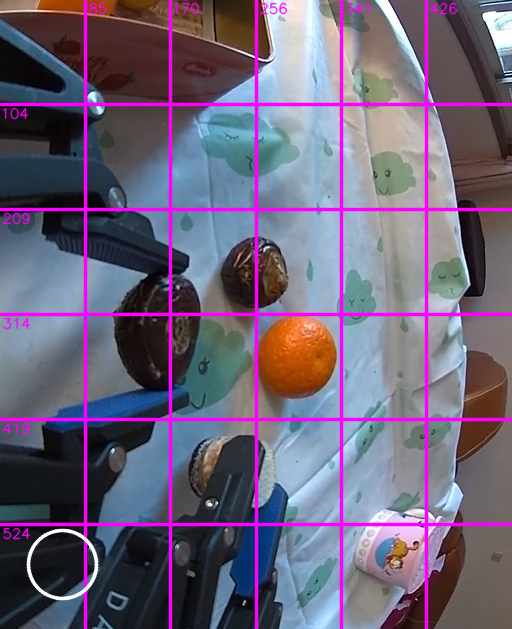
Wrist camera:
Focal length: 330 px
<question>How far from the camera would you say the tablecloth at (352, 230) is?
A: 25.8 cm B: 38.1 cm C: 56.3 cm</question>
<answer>A</answer>
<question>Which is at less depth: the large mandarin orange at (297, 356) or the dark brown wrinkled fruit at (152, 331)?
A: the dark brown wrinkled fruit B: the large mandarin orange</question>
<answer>A</answer>
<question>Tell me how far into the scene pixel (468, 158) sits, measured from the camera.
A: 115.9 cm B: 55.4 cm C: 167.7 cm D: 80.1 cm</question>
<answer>C</answer>
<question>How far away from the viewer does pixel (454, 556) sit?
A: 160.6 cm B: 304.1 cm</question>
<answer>A</answer>
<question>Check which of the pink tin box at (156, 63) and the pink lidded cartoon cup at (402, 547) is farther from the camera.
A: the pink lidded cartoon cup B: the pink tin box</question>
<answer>A</answer>
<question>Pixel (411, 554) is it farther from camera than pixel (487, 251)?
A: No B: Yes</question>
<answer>A</answer>
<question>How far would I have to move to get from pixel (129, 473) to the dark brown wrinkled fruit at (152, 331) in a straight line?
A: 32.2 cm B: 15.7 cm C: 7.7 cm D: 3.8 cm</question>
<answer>C</answer>
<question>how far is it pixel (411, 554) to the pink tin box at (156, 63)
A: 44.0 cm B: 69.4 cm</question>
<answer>A</answer>
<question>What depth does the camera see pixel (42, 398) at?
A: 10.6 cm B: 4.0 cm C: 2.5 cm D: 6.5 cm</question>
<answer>A</answer>
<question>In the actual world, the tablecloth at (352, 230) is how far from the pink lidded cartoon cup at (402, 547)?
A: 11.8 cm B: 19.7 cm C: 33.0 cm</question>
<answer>C</answer>
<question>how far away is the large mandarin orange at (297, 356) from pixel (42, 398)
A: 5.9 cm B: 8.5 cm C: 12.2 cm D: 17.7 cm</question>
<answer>C</answer>
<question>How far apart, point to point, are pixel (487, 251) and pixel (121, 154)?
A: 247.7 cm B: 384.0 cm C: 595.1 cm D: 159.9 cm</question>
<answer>A</answer>
